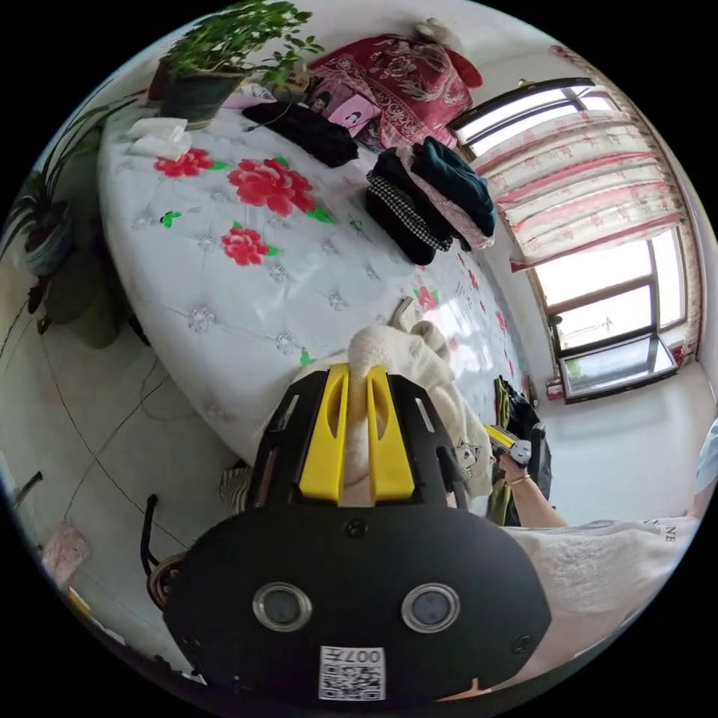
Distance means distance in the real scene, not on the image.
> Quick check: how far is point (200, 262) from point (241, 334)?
0.136 m
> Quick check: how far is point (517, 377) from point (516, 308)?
0.678 m
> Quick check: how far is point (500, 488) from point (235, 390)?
1.092 m
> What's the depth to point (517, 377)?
1.635 m
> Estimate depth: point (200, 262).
0.240 m
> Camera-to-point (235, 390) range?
0.255 m
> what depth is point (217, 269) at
0.258 m
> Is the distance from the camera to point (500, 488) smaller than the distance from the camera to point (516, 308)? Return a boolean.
true
